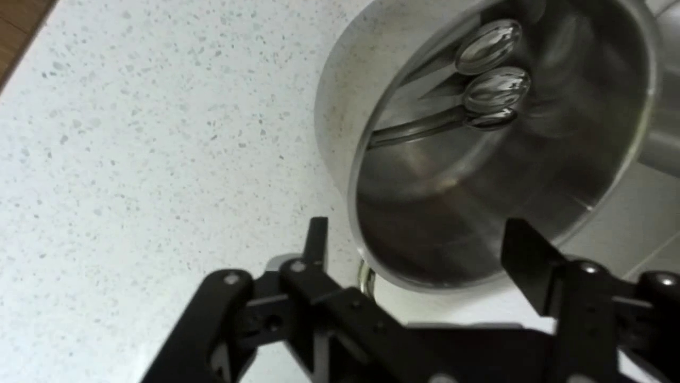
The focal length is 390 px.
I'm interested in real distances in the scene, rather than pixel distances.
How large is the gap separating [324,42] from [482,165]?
0.163 metres

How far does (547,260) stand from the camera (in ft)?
0.423

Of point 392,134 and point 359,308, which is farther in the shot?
point 392,134

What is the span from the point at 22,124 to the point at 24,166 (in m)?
0.025

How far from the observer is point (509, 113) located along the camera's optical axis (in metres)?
0.288

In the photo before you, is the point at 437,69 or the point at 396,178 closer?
the point at 437,69

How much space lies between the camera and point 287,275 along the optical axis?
0.374 ft

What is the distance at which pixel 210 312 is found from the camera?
0.097 metres

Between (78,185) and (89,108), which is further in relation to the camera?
(78,185)

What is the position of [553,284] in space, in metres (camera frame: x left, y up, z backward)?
(-0.069, -0.030, -0.128)

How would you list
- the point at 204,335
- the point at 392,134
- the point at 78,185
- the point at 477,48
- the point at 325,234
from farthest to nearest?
the point at 392,134 → the point at 477,48 → the point at 78,185 → the point at 325,234 → the point at 204,335

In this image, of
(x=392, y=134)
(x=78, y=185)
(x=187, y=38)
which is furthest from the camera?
(x=392, y=134)

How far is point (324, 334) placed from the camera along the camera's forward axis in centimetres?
9.6

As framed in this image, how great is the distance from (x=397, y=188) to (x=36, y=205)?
23.9 cm

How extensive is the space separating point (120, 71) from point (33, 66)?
3.9 cm

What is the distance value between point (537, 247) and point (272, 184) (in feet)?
0.605

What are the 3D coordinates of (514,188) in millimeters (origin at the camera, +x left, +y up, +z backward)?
(-128, 4, -289)

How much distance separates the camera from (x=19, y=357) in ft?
0.942

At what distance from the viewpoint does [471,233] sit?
29.3 centimetres

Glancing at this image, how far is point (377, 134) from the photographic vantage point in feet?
0.913

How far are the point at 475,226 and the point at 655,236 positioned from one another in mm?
337

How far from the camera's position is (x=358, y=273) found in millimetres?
358

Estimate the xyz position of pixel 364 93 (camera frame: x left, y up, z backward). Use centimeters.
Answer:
(-0.9, 4.2, -16.3)
